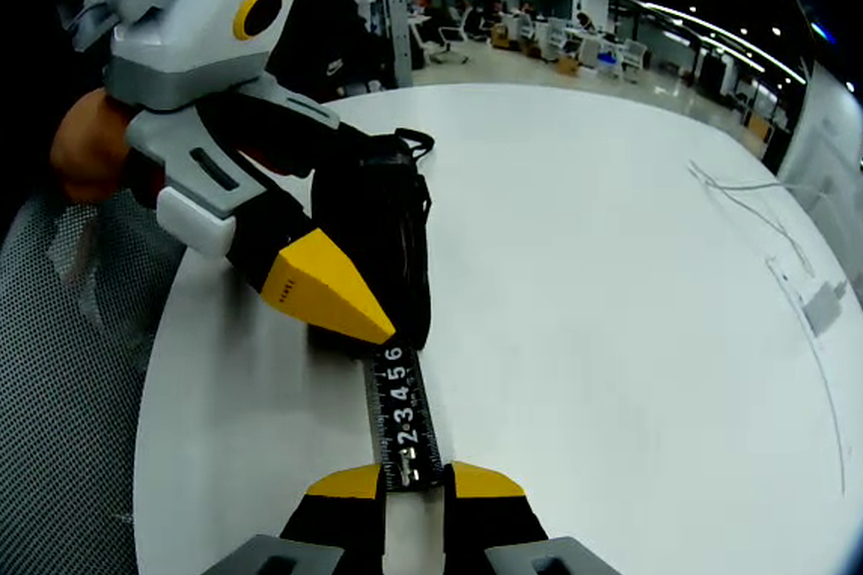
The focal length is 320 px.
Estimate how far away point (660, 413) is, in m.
0.127
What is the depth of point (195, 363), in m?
0.161
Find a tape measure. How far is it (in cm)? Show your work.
Position in the image: (401, 419)
Edges: (372, 424), (428, 411)
Size in pixels = √((428 - 372)² + (424 - 411)²) = 57 px
True size ≈ 2.3 cm
Depth = focal length × true size / size in pixels = 320 × 2.3 / 57 = 12.9 cm
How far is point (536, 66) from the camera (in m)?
2.662
